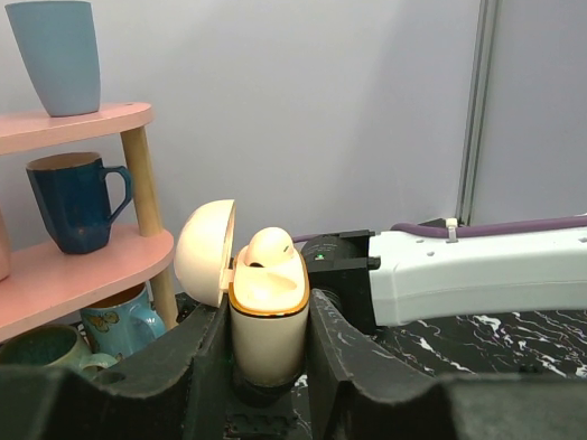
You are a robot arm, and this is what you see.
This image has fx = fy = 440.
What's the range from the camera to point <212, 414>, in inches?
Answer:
3.5 in
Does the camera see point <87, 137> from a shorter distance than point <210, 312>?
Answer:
Nope
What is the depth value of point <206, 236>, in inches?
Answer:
4.5 in
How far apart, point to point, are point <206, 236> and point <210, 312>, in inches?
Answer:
0.8 in
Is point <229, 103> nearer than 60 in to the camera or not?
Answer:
Yep
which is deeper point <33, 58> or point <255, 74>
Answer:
Point <255, 74>
